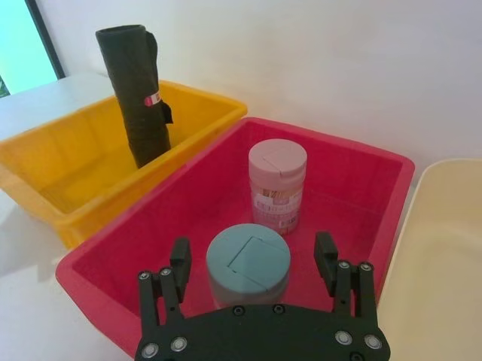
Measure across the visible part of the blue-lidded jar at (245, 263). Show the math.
Actual size ~ 4.7 cm
Endpoints: (207, 267), (290, 260)
Apparent size = sqrt((290 - 207)**2 + (267 - 260)**2) = 83 px
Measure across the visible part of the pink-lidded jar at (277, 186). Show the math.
Actual size ~ 4.5 cm
Endpoints: (250, 186), (303, 186)
Apparent size = 303 - 250 = 53 px
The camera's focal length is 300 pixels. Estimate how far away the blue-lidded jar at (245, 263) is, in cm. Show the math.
Depth = focal length * actual size / apparent size = 300 * 4.7 / 83 = 17.0 cm
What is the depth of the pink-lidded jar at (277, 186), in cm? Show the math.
Depth = focal length * actual size / apparent size = 300 * 4.5 / 53 = 25.5 cm
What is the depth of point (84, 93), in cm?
56.7
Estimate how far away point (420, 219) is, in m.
0.279
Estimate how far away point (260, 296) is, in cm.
15.6
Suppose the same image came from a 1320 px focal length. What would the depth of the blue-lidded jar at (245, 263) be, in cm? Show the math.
Depth = focal length * actual size / apparent size = 1320 * 4.7 / 83 = 74.7 cm
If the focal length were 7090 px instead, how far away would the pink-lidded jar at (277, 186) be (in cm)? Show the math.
Depth = focal length * actual size / apparent size = 7090 * 4.5 / 53 = 602.0 cm
